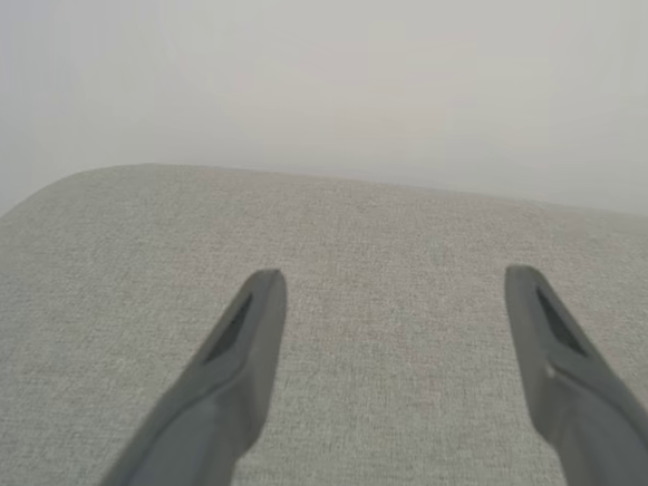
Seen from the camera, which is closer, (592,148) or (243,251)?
(243,251)

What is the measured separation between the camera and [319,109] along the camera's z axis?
59.6cm

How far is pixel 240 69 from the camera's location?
58.3 centimetres

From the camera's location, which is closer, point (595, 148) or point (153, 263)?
point (153, 263)

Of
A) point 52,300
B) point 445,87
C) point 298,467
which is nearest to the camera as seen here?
point 298,467

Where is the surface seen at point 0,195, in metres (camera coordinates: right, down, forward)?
(-0.389, -0.059, 0.715)

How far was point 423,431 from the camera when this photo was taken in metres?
0.240

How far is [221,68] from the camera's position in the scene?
1.924 feet

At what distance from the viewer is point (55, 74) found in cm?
61.7

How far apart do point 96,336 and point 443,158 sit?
42.3 cm

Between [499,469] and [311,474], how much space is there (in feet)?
0.248

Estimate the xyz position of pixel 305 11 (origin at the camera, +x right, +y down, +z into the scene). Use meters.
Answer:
(-0.020, -0.232, 0.541)

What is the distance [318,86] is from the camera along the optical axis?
0.582 m

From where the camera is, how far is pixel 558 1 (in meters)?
0.505

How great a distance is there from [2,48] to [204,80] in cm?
21.4

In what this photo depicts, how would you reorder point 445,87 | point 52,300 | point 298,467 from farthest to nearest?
point 445,87, point 52,300, point 298,467

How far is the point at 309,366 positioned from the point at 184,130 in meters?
0.430

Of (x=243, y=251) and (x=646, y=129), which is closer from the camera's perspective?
(x=243, y=251)

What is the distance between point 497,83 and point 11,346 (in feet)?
1.569

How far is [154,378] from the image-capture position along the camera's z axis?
0.272 metres

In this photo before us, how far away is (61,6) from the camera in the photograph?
1.881ft

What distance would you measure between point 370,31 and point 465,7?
99mm

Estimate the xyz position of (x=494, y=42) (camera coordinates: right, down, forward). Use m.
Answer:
(0.174, -0.206, 0.534)
